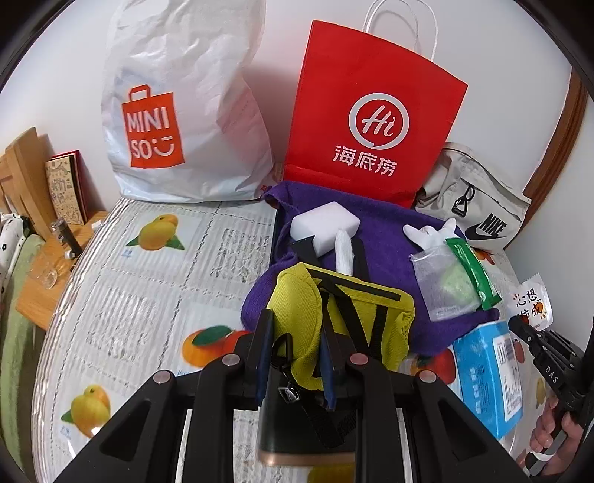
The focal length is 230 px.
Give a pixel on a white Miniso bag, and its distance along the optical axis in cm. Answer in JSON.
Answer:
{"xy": [186, 112], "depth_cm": 17.4}

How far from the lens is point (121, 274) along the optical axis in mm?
218

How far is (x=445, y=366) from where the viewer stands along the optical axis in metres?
0.221

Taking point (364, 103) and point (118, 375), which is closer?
point (118, 375)

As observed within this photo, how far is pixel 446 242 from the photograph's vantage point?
286mm

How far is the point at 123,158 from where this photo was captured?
217 mm

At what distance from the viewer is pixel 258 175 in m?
0.311

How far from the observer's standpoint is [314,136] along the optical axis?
283mm

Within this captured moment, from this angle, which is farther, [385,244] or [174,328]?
[385,244]

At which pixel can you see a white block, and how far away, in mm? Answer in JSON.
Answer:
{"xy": [327, 227], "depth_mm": 265}

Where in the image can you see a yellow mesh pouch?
(308, 308)

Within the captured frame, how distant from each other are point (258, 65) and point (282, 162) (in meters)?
0.187

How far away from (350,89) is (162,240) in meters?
0.308

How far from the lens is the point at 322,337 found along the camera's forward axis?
0.095 meters

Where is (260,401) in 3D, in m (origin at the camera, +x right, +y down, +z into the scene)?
(-0.011, 0.049, 0.066)

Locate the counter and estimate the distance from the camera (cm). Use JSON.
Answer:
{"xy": [123, 282], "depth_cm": 21.3}

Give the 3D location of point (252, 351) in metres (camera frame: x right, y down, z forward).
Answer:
(-0.016, 0.035, 0.081)

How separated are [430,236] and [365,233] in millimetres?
104

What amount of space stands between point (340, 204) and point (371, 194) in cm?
7.8

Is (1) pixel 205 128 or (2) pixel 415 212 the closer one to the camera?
(1) pixel 205 128

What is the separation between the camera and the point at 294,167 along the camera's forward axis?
32.8cm
